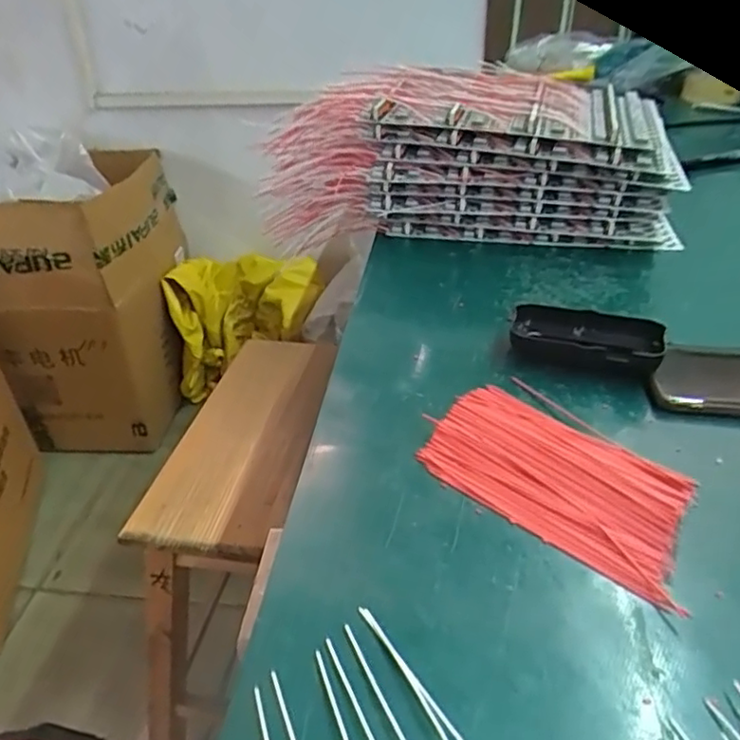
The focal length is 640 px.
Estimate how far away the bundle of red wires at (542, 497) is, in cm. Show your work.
Endpoints: (417, 457), (686, 612)
Physical span ≈ 18.2 cm
Span in the image = sqrt((686 - 417)^2 + (612 - 457)^2) = 310 px
Depth = focal length * physical span / span in the image = 640 * 18.2 / 310 = 37.6 cm
